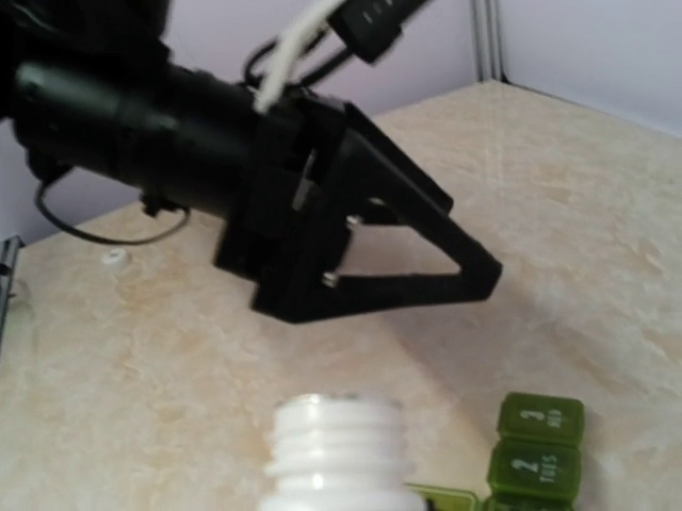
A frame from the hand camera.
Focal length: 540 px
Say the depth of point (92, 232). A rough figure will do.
approximately 61 centimetres
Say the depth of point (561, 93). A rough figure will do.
approximately 72 centimetres
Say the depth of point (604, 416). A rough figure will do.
approximately 27 centimetres
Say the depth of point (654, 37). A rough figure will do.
approximately 54 centimetres
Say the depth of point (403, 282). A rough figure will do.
approximately 19 centimetres
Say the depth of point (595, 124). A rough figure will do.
approximately 59 centimetres
